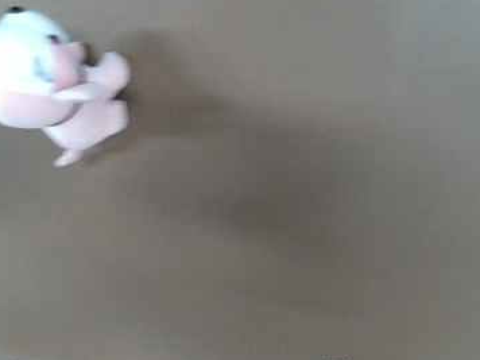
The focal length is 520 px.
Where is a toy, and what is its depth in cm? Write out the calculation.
Location: (30, 80)
Edges: (8, 126), (68, 38)
Span in the image = √((68 - 8)² + (126 - 38)²) = 107 px
True span ≈ 10.4 cm
Depth = focal length · true span / span in the image = 520 · 10.4 / 107 = 50.5 cm
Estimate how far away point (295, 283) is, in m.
0.597
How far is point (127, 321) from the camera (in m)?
0.692
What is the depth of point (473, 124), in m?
0.495
